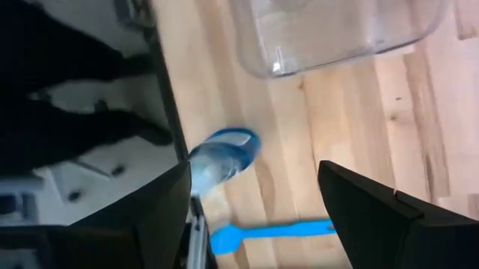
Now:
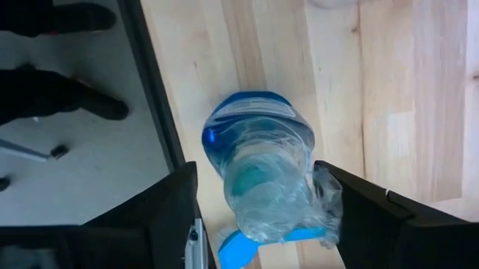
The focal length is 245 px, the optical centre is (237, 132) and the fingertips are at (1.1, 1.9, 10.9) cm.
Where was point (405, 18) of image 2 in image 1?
[335, 79]
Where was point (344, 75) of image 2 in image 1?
[296, 118]
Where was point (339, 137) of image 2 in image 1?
[297, 160]
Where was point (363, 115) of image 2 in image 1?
[313, 145]
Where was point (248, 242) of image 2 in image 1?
[234, 232]
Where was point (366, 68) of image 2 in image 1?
[311, 112]
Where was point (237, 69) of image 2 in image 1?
[225, 114]
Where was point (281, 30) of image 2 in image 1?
[252, 89]
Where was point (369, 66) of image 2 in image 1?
[313, 111]
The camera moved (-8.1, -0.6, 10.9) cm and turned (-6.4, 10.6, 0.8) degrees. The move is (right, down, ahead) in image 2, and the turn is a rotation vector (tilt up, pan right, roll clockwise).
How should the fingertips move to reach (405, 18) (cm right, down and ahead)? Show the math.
Same point in image 1: (335, 79)
Lens distortion: small
Without the rotation = (335, 79) rotated by (6.4, -10.6, -0.8) degrees = (287, 52)
Disparity in x = 287 - 405 = -118 px
Pixels from centre = 287 - 237 = 50 px
Depth = (focal length * move right - pixels from centre * move ahead) / disparity = (245 * (-8.1) - 50 * 10.9) / (-118) = (-1984.5 - 545) / (-118) = -2529.5 / (-118) = 21.4 cm
Right of the camera: about 14.9 cm
Down from the camera: about -10.2 cm
From the fingertips = (right, down, depth) - fingertips = (14.9, -10.2, 21.4) - (1.1, 1.9, 10.9) = (13.8, -12.1, 10.5) cm
Is that point where the fingertips would close? no
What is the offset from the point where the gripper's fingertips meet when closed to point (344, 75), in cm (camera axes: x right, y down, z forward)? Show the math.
Same point in image 1: (296, 118)
Lens distortion: small
Without the rotation = (296, 118) rotated by (6.4, -10.6, -0.8) degrees = (250, 90)
Disparity in x = 250 - 344 = -94 px
Pixels from centre = 250 - 237 = 13 px
Depth = (focal length * move right - pixels from centre * move ahead) / disparity = (245 * (-8.1) - 13 * 10.9) / (-94) = (-1984.5 - 141.7) / (-94) = -2126.2 / (-94) = 22.6 cm
Right of the camera = (x - centre x) * depth / focal length = (344 - 237) * 22.6 / 245 = 9.9 cm
Down from the camera = (y - centre y) * depth / focal length = (75 - 132) * 22.6 / 245 = -5.3 cm
From the fingertips = (right, down, depth) - fingertips = (9.9, -5.3, 22.6) - (1.1, 1.9, 10.9) = (8.8, -7.2, 11.7) cm
Is that point where the fingertips would close? no
